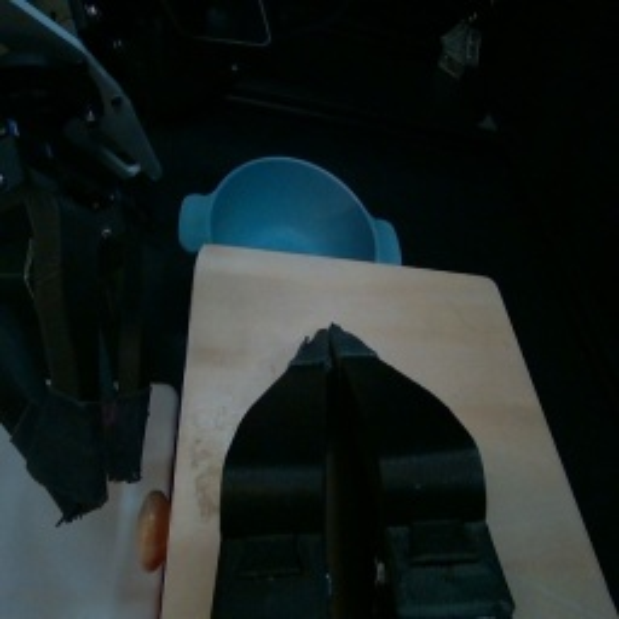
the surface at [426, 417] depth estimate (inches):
3.3
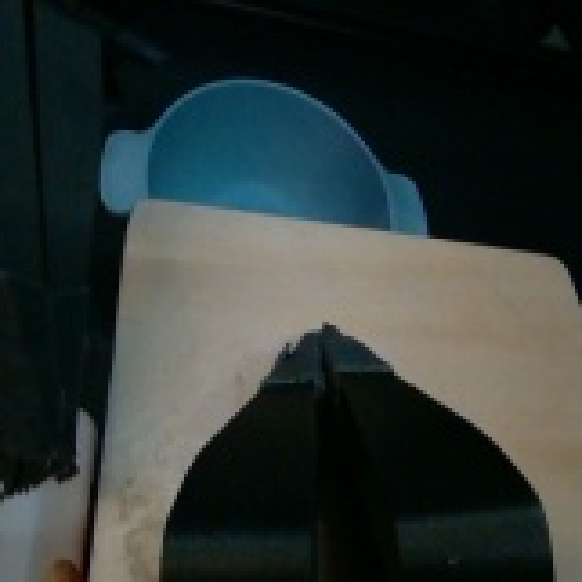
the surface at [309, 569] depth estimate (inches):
2.8
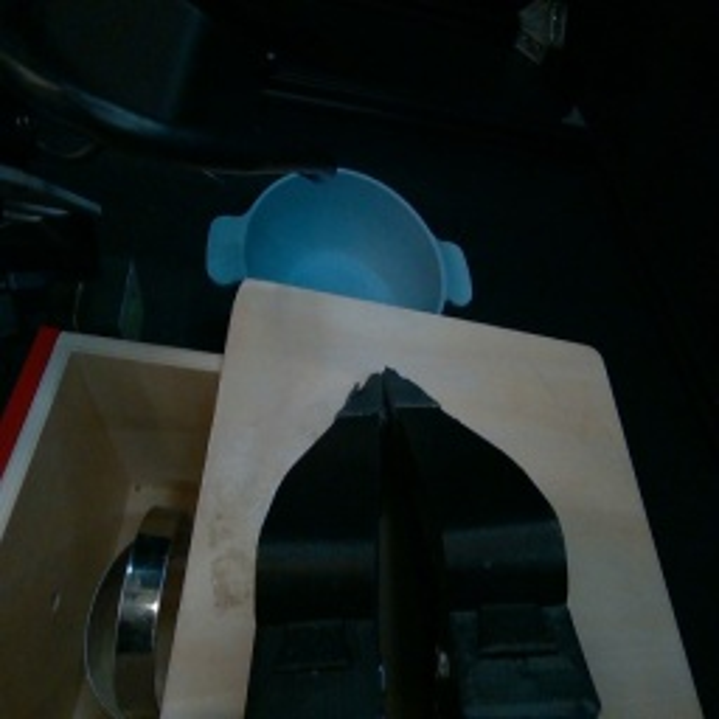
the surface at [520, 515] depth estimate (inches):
2.9
